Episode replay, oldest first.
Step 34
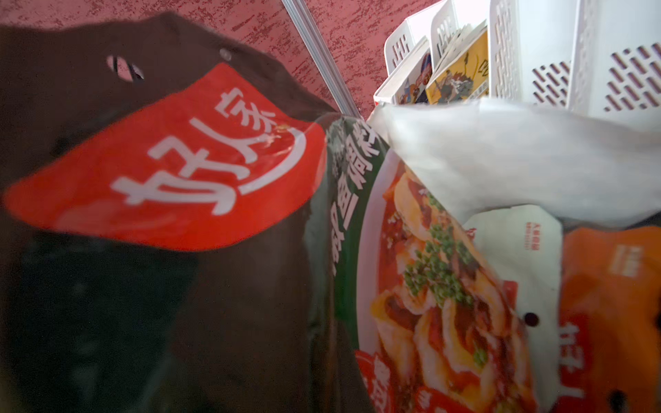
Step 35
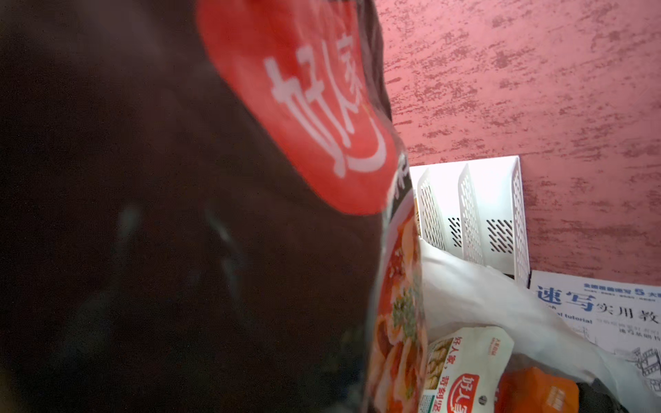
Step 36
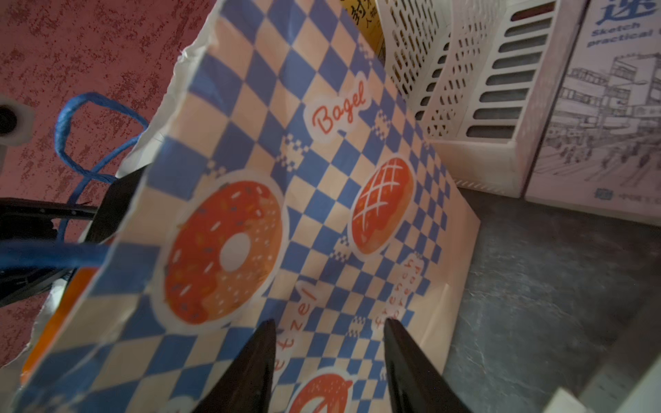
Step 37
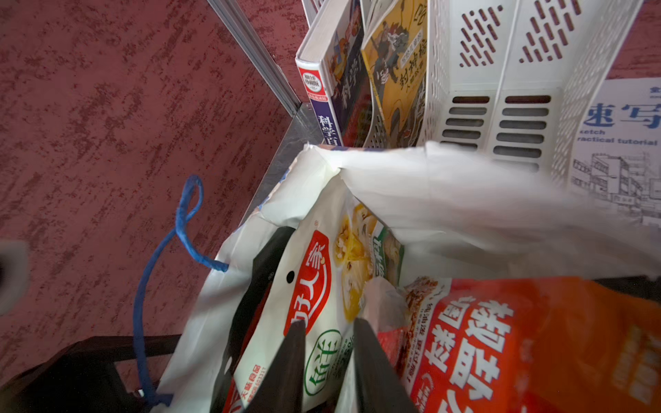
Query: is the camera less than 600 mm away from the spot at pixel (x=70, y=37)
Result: Yes.
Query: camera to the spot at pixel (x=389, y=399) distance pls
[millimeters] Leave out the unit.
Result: 58
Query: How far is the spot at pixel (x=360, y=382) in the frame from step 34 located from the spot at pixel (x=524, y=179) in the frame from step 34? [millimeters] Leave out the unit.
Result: 170
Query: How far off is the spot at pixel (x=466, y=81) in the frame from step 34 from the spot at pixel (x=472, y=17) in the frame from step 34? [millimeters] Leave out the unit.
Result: 114
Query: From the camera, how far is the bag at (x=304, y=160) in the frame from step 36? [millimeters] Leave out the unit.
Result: 92
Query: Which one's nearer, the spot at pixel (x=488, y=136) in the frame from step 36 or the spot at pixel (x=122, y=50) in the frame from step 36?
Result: spot at pixel (x=488, y=136) in the frame from step 36
